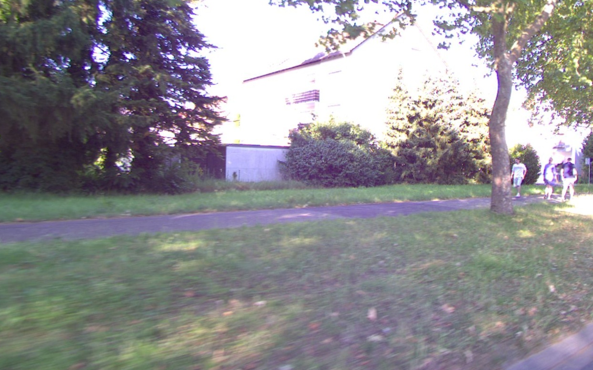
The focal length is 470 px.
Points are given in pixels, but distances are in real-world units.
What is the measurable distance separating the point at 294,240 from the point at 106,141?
1544 centimetres

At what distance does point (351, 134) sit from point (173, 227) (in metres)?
22.4

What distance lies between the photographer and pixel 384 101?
34696 mm

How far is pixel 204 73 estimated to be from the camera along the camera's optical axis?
19.6 meters

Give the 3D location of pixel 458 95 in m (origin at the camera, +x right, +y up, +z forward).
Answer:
(13.16, 7.00, 37.71)

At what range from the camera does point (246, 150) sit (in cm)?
2943

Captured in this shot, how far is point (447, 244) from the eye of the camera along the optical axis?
754cm

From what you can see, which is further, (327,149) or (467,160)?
(467,160)

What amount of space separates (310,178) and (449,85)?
54.1ft

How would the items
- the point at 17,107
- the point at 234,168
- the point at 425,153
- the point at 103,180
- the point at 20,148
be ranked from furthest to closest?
the point at 425,153 > the point at 234,168 > the point at 103,180 > the point at 20,148 > the point at 17,107

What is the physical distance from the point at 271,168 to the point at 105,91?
52.1 feet

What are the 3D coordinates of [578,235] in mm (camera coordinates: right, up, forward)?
(5582, -966, 9176)

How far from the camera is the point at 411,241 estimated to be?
7563mm

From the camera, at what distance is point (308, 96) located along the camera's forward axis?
1636 inches

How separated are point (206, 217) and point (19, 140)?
11686mm

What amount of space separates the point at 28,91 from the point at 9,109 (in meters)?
0.90

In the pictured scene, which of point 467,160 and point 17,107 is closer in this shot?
point 17,107

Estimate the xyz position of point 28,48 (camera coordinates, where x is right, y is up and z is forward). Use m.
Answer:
(-9.92, 4.91, 17.77)

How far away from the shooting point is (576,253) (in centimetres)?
725

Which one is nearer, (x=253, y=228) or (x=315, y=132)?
(x=253, y=228)

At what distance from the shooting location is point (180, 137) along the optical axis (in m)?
21.9

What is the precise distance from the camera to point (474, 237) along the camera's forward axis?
808 cm

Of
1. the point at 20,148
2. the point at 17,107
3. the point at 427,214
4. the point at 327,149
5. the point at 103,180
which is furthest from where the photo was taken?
the point at 327,149
